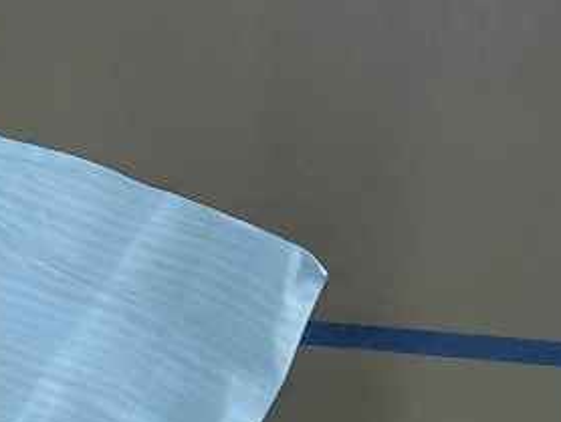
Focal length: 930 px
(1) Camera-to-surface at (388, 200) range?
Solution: Approx. 14.7 inches.
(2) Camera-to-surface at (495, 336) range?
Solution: Approx. 14.2 inches.
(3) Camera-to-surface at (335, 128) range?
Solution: Approx. 15.0 inches.
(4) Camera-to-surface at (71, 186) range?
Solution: Approx. 15.6 inches.
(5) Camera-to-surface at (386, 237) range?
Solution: Approx. 14.7 inches.
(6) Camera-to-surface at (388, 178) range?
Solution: Approx. 14.8 inches.
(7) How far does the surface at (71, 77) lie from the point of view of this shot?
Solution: Approx. 15.9 inches.
